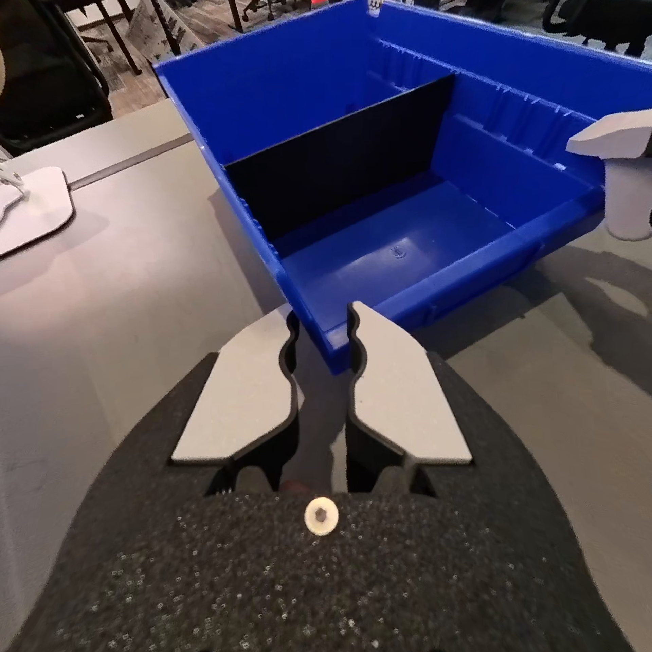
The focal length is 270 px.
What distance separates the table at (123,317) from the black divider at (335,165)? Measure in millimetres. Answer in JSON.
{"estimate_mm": 217}
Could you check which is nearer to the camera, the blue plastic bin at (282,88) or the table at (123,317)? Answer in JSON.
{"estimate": "table"}
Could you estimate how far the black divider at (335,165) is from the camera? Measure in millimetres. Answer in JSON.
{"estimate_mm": 224}
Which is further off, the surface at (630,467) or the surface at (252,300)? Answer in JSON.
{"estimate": "surface at (252,300)"}
